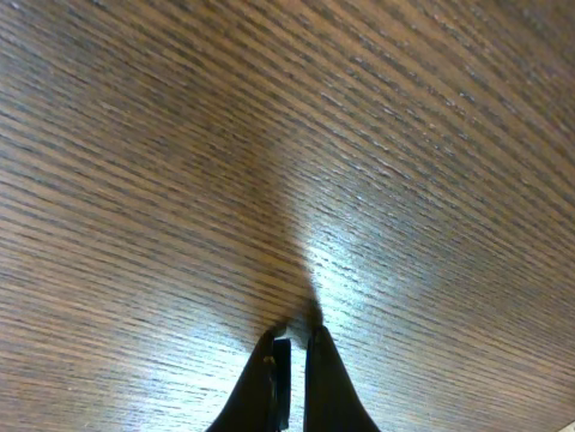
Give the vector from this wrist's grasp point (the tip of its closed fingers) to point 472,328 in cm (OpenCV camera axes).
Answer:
(5.3, -0.3, 1.1)

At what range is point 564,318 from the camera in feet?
0.367

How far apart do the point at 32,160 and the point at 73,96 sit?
1.3 cm

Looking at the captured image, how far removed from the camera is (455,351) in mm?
111

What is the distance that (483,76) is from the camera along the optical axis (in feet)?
0.221

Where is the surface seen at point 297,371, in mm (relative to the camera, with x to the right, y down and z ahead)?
(3, 41, 103)

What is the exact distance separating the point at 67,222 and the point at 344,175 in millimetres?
51

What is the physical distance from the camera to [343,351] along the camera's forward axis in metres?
0.102

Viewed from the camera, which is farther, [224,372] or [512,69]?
[224,372]

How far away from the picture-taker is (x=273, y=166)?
7.0 cm

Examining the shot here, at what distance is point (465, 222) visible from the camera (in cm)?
8.5

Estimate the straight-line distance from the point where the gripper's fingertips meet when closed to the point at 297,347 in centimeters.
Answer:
0.6

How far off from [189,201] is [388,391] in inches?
3.42

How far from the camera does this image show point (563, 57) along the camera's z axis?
0.223 feet

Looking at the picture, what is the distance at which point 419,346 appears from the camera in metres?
0.107

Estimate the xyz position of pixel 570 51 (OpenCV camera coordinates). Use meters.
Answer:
(0.049, -0.029, 0.068)

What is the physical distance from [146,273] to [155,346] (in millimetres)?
22

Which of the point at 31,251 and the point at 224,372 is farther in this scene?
the point at 224,372

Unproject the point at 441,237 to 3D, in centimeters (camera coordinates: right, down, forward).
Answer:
(3.4, 0.5, 8.6)

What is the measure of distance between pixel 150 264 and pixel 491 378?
0.111 metres

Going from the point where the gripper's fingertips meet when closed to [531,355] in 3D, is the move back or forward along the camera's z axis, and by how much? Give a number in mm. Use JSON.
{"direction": "forward", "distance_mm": 24}

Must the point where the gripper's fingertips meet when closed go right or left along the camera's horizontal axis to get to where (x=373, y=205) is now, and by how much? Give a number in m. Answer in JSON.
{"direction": "right", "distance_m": 0.019}

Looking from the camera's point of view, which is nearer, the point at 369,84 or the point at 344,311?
the point at 369,84

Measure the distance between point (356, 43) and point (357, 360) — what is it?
8.0 centimetres

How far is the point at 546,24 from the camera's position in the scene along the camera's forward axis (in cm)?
6.4
